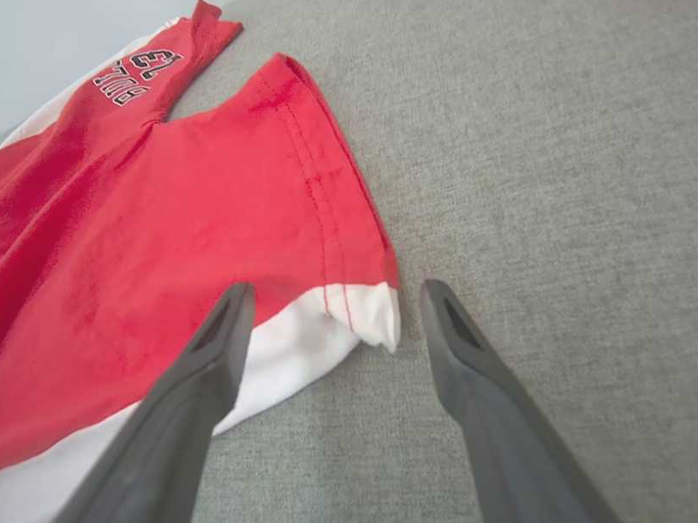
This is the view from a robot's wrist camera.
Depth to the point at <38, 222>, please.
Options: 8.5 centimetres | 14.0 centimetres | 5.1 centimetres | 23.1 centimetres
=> 23.1 centimetres
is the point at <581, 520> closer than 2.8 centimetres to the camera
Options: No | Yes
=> No
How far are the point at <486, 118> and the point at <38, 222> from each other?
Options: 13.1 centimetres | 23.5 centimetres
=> 23.5 centimetres
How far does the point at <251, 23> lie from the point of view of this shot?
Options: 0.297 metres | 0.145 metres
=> 0.297 metres
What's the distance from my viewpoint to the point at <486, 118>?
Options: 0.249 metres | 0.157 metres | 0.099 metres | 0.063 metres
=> 0.157 metres
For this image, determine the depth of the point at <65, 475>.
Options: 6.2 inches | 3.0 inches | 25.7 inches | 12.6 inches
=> 6.2 inches
